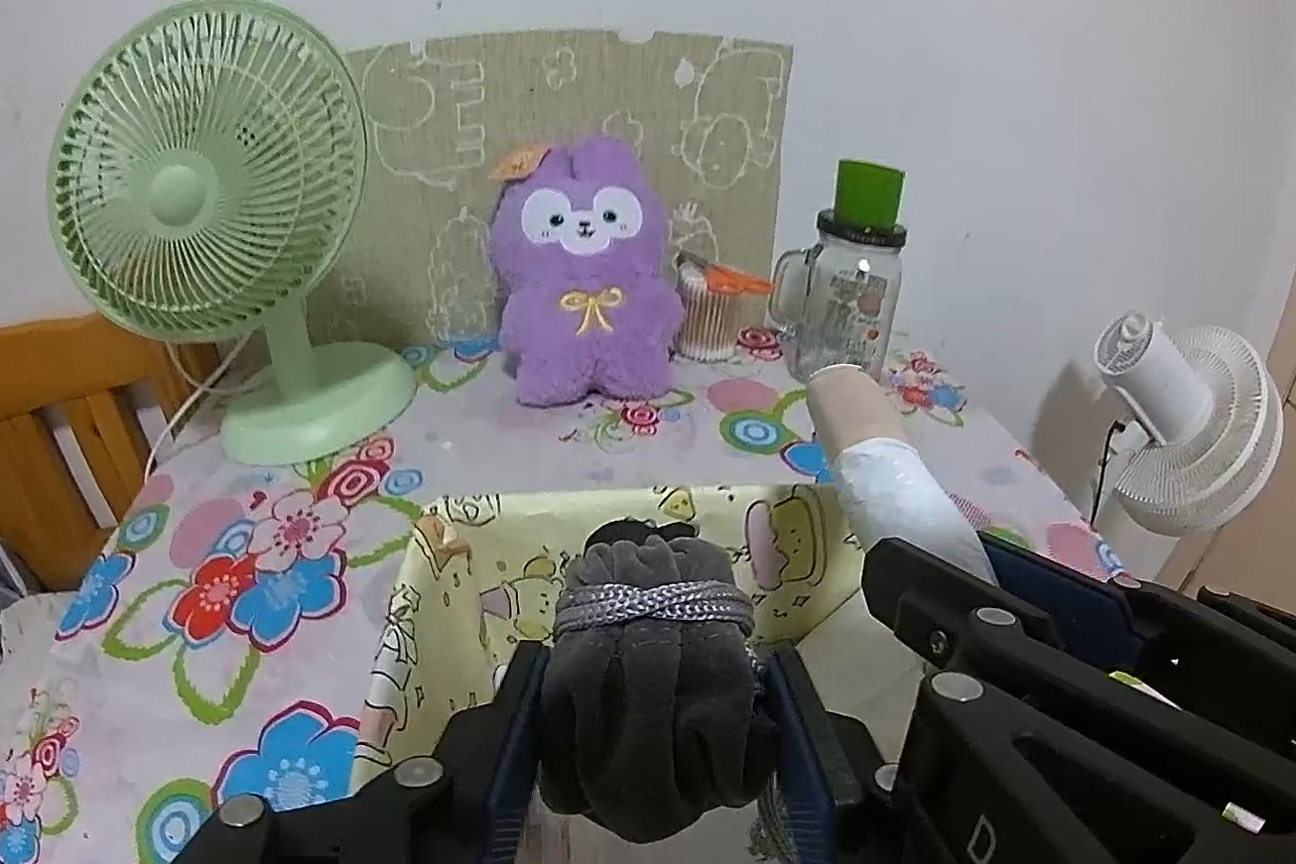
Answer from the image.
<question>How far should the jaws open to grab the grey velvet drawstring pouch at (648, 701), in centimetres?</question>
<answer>It's about 3.7 centimetres across.</answer>
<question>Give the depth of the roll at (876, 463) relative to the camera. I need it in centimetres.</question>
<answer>It's roughly 14.9 centimetres from the lens.</answer>
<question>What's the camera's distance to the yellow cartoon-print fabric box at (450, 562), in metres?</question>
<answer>I'd estimate 0.204 metres.</answer>
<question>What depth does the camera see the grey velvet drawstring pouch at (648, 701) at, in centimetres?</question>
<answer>The depth is 9.9 centimetres.</answer>
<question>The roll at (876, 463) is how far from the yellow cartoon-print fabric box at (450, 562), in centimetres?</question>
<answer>Just about 14.3 centimetres.</answer>
